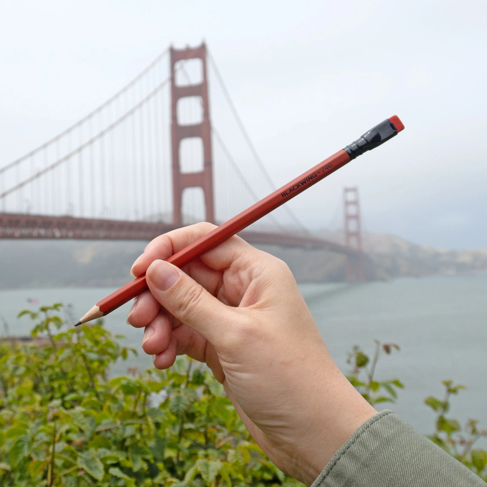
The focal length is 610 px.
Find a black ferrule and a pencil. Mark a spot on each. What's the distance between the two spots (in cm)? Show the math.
Black ferrule: pixel (371, 139), depth: about 31.1 cm
Pencil: pixel (255, 212), depth: about 31.7 cm
Offset in the image plane: about 7.1 cm
Depth offset = 31.7 - 31.1 = 0.6 cm
Distance = sqrt(offset in the image plane^2 + depth offset^2) = sqrt(7.1^2 + 0.6^2) = 7.1 cm
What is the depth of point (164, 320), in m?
0.36
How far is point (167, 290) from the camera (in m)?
0.32
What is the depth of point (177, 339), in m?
0.37
